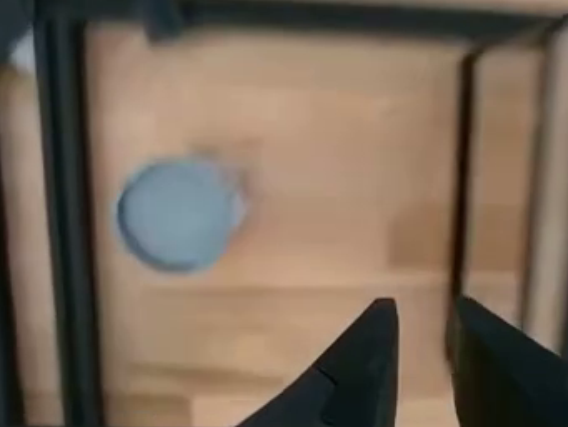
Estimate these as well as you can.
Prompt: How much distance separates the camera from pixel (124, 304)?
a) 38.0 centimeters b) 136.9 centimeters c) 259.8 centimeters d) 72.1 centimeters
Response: a)

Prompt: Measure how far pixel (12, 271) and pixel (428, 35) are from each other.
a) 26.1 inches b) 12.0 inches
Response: b)

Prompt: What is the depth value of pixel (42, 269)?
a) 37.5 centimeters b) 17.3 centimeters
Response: a)

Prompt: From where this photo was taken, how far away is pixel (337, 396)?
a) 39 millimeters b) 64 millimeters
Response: b)

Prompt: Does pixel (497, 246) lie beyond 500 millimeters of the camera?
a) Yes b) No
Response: b)

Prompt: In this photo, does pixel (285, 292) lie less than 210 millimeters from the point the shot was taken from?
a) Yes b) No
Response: b)

